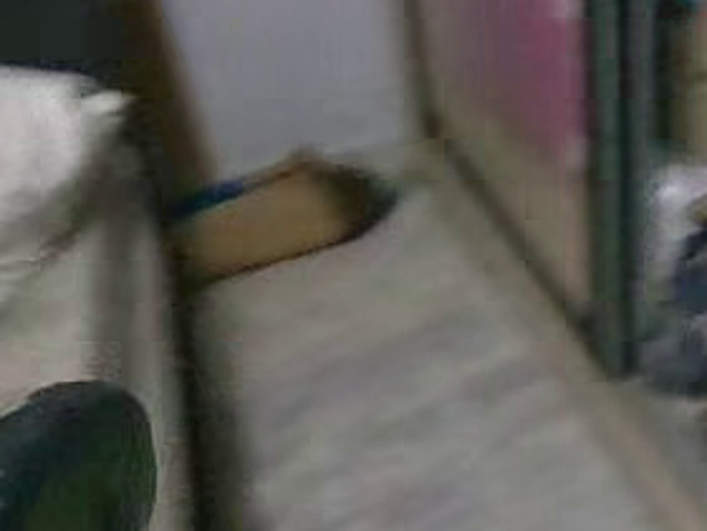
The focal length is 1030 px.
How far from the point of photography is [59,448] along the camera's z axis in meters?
0.081

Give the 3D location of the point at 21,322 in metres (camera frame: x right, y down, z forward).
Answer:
(-0.278, 0.049, 0.882)

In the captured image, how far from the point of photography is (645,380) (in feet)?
3.676

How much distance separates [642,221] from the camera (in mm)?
1036

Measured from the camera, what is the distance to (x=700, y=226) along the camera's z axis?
974 mm

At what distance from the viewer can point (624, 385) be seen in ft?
3.734

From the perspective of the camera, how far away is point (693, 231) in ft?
3.237

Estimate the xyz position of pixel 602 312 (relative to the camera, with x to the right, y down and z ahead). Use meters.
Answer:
(0.269, 0.051, 1.104)

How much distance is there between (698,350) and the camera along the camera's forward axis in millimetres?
999

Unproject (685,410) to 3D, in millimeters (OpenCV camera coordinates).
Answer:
(353, 154, 1068)

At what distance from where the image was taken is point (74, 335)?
2.794 ft

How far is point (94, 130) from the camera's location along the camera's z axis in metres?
1.007
